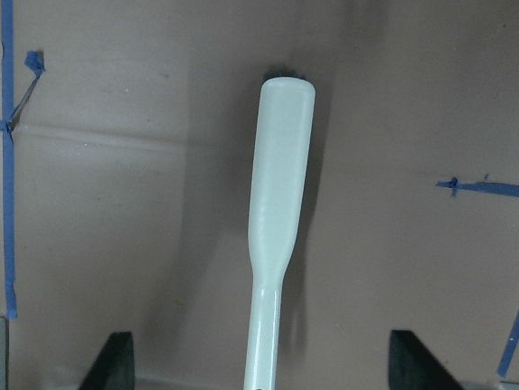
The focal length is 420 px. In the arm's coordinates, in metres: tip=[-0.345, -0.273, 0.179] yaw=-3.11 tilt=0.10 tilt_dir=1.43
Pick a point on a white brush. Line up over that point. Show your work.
White brush: pixel (287, 97)
Where the gripper would land: (253, 220)
Gap right in the image ≈ 0.024 m
Gap up in the image ≈ 0.089 m
Image right, in the arm's axes = (cos(yaw), sin(yaw)) = (cos(-3.11), sin(-3.11)) = (-1.000, -0.032)
Image up, in the arm's axes = (-sin(yaw), cos(yaw)) = (0.032, -1.000)
Move = gap right * image right + gap up * image up = 0.024 * (-1.000, -0.032) + 0.089 * (0.032, -1.000) = (-0.021, -0.090) m
New position = tip + move = (-0.345, -0.273) + (-0.021, -0.090) = (-0.366, -0.363) m
Distance to move = sqrt((-0.021)^2 + (-0.090)^2) = 0.092 m
Lined up already (within 0.02 m)? 0.092 >= 0.02, so no
